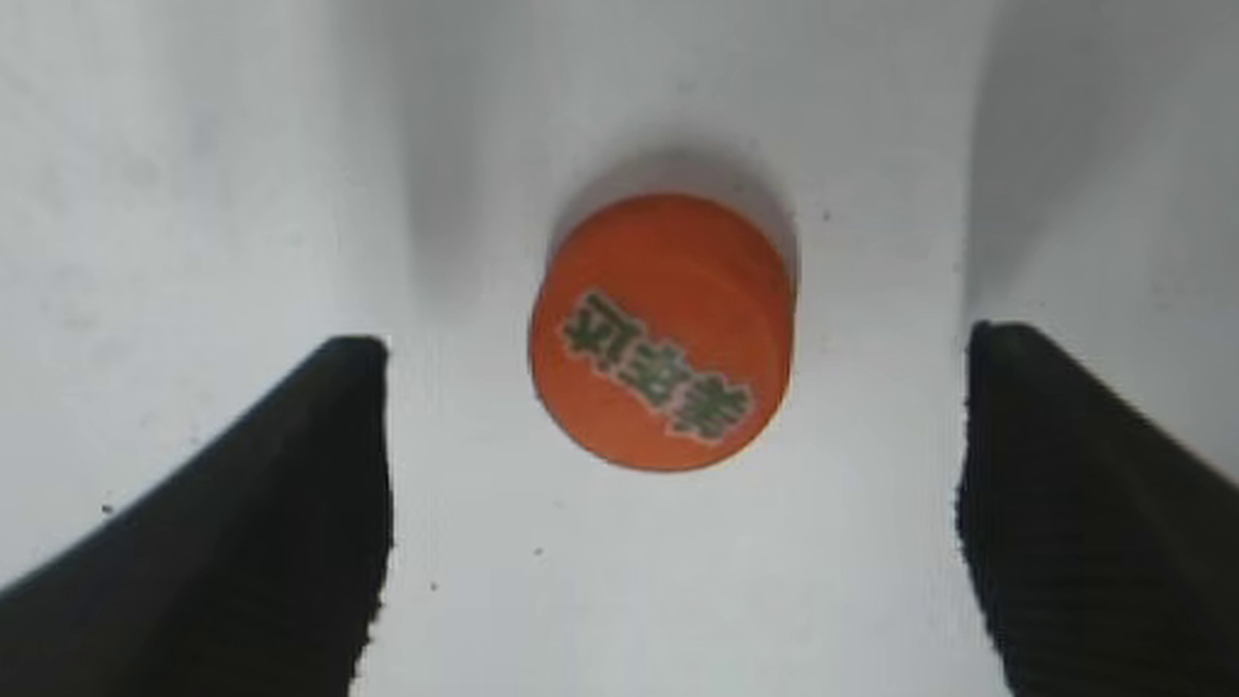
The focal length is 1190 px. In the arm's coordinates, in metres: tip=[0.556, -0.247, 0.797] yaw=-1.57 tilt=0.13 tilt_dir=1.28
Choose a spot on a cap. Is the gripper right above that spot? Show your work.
Cap: pixel (664, 331)
Where the gripper would land: (684, 393)
Gap right in the picture ≈ -0.002 m
Gap up in the picture ≈ 0.007 m
Picture right, in the arm's axes = (cos(yaw), sin(yaw)) = (cos(-1.57), sin(-1.57)) = (0.001, -1.000)
Picture up, in the arm's axes = (-sin(yaw), cos(yaw)) = (1.000, 0.001)
Move = gap right * picture right + gap up * picture up = -0.002 * (0.001, -1.000) + 0.007 * (1.000, 0.001) = (0.007, 0.002) m
New position = tip + move = (0.556, -0.247) + (0.007, 0.002) = (0.563, -0.245) m
Length of the move = sqrt(0.007^2 + 0.002^2) = 0.007 m
Lined up (within 0.02 m)? 0.007 < 0.02, so yes
